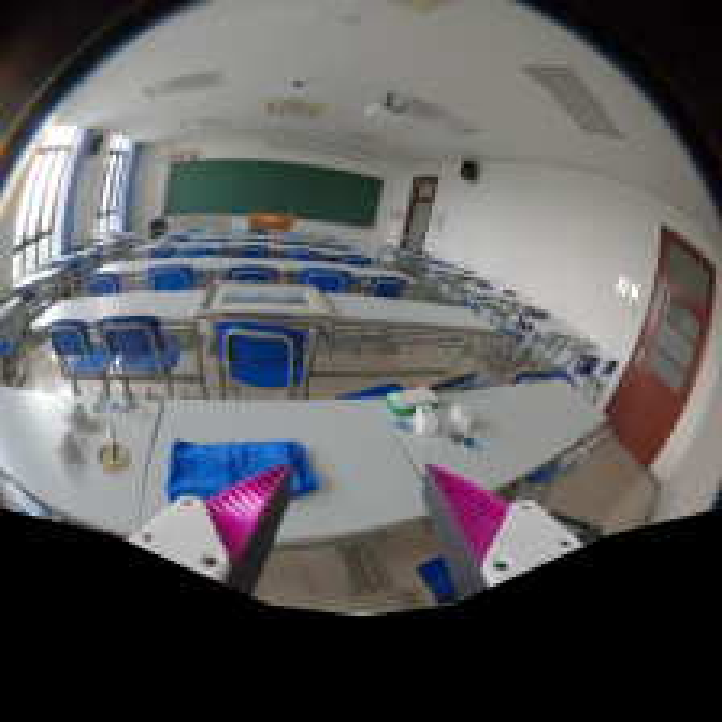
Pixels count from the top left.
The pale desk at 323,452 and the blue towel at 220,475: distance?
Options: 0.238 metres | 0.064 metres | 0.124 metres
0.238 metres
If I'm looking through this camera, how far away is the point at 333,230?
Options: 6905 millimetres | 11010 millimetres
6905 millimetres
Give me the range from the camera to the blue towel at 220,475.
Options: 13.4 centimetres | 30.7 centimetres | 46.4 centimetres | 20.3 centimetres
46.4 centimetres
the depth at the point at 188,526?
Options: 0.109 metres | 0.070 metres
0.070 metres
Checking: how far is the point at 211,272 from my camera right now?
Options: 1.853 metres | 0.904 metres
1.853 metres
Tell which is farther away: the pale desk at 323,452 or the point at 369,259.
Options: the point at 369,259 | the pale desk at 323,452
the point at 369,259
